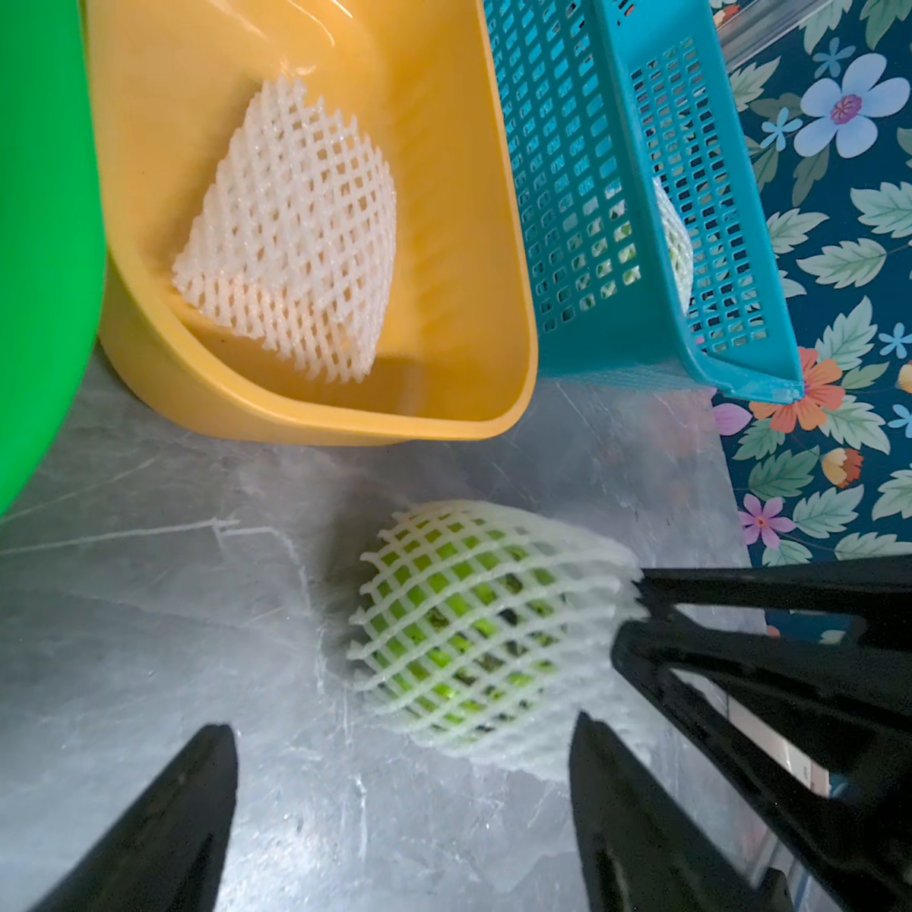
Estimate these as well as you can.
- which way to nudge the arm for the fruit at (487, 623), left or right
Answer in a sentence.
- Relative to the end effector, the fruit at (487, 623) falls on the right.
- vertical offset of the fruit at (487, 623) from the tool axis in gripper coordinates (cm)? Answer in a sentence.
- The TCP, moving up or down in the gripper's frame to center on the fruit at (487, 623), needs to go 3.1 centimetres down.
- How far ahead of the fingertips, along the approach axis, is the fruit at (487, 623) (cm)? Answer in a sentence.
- The approach depth from the fingertips to the fruit at (487, 623) is about 6.2 centimetres.
